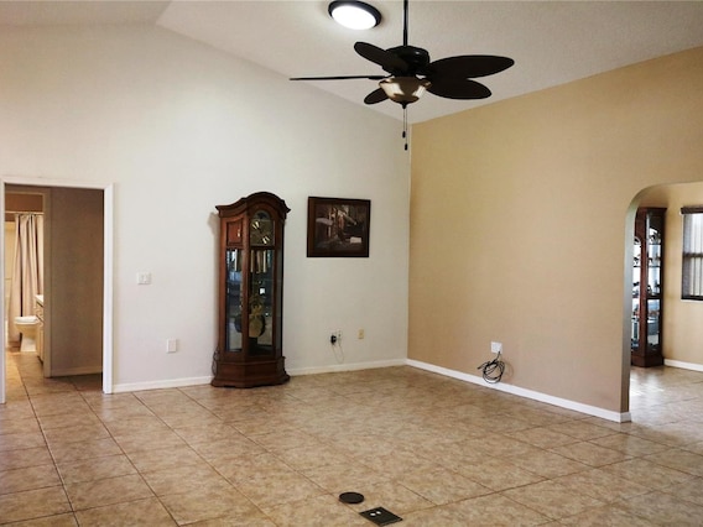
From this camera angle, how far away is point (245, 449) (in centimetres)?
441

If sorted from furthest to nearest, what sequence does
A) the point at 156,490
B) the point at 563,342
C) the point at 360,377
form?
the point at 360,377
the point at 563,342
the point at 156,490

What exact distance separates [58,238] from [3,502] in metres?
3.84

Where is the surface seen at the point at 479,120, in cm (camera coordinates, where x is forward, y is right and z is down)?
(662, 138, -154)

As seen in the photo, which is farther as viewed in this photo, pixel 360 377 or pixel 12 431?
pixel 360 377

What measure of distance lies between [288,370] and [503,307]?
244 cm

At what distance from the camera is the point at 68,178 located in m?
5.71

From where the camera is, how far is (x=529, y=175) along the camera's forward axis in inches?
239

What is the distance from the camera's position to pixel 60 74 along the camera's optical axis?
18.5ft

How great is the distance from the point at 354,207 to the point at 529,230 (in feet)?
6.88

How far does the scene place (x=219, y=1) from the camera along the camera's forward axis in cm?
527

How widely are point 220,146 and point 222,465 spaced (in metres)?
3.53

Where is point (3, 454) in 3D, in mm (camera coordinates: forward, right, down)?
(4217, -2382, 1308)

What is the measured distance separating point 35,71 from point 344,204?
3.37 meters

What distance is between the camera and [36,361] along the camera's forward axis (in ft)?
24.5

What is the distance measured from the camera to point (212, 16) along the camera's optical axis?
18.4 feet

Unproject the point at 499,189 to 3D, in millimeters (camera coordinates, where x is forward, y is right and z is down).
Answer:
(6396, 1540, -766)

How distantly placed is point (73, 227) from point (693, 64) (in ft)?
20.2

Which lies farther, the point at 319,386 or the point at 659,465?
the point at 319,386

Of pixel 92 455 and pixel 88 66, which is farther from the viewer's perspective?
pixel 88 66

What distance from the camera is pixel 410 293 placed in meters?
7.65

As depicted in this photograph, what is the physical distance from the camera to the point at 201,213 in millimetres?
6350

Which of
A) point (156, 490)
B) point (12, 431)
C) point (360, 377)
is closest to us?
point (156, 490)
